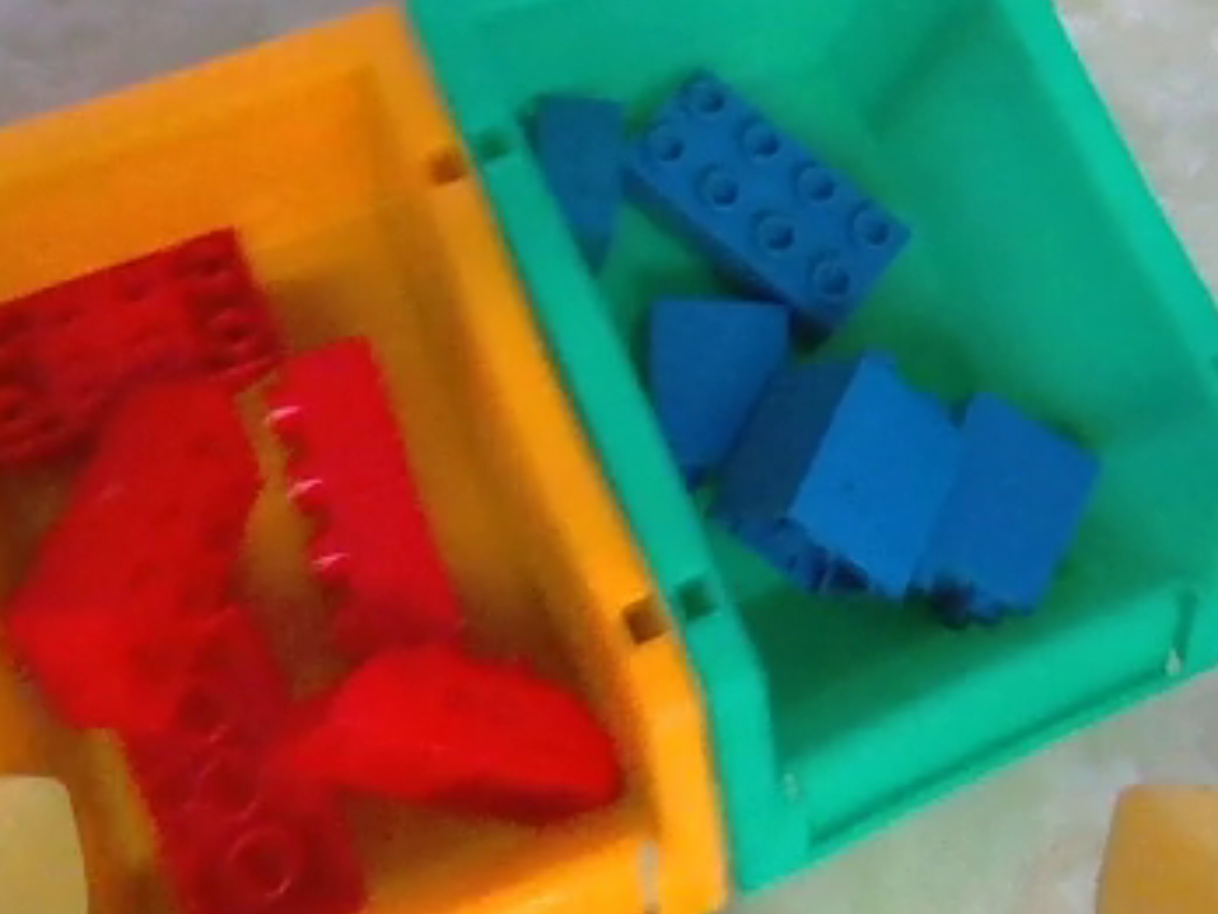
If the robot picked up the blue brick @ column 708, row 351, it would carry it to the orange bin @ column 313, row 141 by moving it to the left in the frame.
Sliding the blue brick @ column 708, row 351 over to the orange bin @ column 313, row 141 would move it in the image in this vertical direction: up.
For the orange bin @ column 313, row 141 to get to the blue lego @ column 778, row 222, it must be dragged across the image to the right.
